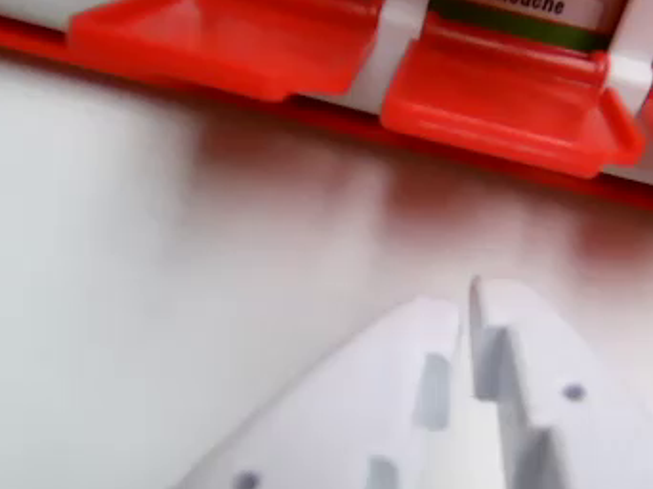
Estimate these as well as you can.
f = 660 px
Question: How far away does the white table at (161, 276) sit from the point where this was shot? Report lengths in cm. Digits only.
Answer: 10.7

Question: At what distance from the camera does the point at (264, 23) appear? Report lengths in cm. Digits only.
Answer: 8.3

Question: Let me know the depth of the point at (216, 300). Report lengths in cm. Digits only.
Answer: 10.6

